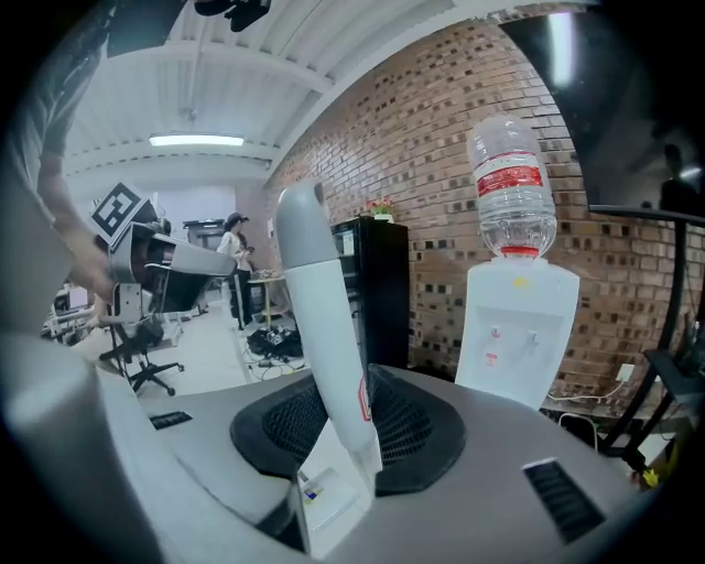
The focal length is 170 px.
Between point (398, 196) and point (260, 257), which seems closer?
point (398, 196)

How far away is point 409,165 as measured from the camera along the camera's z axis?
891 mm

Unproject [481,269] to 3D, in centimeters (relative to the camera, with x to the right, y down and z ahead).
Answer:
(36.6, -3.7, 40.8)

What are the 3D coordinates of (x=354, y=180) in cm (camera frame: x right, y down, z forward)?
(0.6, -83.1, 123.5)

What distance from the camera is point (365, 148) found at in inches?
43.01

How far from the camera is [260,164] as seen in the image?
2591mm

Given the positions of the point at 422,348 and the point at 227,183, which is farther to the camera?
the point at 227,183

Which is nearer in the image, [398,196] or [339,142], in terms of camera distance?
[398,196]

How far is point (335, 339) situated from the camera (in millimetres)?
75

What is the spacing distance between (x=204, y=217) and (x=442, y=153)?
4300 mm

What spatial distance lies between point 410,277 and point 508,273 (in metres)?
0.694

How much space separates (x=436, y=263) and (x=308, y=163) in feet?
5.841

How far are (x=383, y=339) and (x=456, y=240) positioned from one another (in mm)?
664

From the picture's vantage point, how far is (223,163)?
7.104 feet

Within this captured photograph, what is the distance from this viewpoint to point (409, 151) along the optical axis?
86.3 cm

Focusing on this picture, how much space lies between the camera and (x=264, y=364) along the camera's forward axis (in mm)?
1402

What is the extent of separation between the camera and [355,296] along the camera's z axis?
0.782 meters

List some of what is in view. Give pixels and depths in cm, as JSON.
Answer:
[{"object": "white round handle", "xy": [320, 320], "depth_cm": 7.4}]
